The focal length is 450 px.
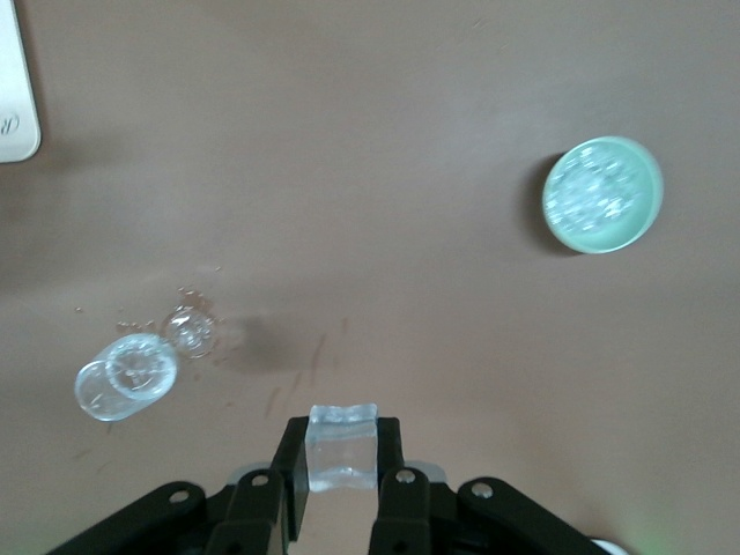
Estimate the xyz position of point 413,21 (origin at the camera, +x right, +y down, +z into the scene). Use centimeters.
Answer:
(5.0, -31.7, 54.6)

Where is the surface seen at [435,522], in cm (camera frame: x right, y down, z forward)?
(1.5, 5.7, 10.5)

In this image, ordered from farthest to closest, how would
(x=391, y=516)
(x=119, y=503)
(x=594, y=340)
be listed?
(x=119, y=503)
(x=594, y=340)
(x=391, y=516)

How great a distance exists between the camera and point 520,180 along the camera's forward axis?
57.4 cm

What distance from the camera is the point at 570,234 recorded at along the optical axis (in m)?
0.55

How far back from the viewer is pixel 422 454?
64.3 centimetres

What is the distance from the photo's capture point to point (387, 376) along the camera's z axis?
624 millimetres

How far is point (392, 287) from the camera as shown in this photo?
1.977 feet

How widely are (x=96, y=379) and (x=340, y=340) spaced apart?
290 mm

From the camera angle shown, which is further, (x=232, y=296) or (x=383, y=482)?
(x=232, y=296)

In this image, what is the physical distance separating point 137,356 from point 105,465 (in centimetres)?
29.8

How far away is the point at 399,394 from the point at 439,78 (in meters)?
0.42

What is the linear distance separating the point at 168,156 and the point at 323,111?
21.2 centimetres

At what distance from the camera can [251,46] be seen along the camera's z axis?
55.7 cm

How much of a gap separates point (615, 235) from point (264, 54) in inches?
19.34

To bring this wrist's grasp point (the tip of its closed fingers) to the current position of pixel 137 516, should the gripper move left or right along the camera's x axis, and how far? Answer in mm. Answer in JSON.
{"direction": "left", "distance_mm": 43}

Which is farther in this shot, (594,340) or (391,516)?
(594,340)

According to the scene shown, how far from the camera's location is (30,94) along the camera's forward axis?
57.1 centimetres

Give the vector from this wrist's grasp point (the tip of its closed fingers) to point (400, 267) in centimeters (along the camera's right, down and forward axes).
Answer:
(4.8, -7.5, 43.4)

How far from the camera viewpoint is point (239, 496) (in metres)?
0.11

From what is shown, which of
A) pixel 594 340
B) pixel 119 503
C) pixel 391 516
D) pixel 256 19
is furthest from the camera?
pixel 119 503

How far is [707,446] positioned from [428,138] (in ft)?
1.91

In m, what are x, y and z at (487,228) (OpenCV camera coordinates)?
(0.150, -0.067, 0.585)

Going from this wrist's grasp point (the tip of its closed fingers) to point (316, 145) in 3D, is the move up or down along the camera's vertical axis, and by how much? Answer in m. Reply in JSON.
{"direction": "up", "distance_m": 0.232}

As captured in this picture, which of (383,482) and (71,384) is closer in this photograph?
(383,482)

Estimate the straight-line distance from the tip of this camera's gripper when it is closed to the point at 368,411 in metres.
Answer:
0.01

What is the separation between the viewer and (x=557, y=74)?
0.55 metres
